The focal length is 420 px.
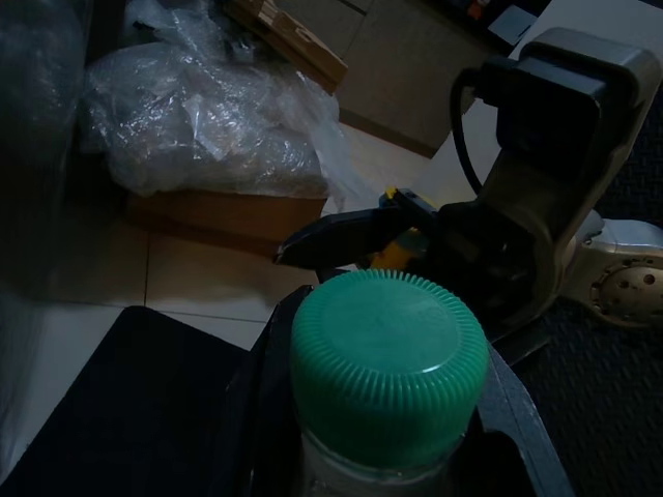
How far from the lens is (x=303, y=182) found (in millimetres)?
1013

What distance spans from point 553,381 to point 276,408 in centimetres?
100.8

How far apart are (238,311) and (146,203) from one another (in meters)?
0.342

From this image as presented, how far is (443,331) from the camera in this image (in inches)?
2.59

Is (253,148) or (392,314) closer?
(392,314)

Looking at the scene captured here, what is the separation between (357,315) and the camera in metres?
0.068

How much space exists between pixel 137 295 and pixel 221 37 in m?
0.596

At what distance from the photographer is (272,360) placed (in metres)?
0.075

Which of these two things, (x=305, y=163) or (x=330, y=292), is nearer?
(x=330, y=292)

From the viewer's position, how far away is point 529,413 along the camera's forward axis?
0.227ft

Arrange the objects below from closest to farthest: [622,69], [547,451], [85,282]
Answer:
[547,451] < [622,69] < [85,282]

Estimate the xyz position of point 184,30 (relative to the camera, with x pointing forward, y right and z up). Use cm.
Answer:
(86.2, -32.0, 44.9)

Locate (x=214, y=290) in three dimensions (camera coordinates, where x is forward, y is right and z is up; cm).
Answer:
(106.4, -31.5, -11.1)

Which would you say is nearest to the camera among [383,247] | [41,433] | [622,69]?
[622,69]

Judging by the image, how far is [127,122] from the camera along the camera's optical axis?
765 millimetres

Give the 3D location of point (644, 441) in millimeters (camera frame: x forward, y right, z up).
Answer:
(795, 580, -371)

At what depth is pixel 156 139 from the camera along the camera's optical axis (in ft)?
2.573

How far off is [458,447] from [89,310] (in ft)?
3.171

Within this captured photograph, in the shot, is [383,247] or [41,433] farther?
[41,433]

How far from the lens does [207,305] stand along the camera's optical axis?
102.1cm

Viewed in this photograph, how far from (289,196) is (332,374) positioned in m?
0.982

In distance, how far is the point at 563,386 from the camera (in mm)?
899

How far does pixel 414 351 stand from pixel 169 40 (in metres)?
0.982
